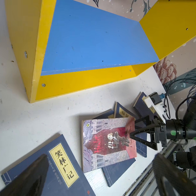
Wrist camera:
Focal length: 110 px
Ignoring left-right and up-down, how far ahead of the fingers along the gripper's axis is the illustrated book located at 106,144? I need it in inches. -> 7 inches
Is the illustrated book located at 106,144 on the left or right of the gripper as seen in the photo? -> right
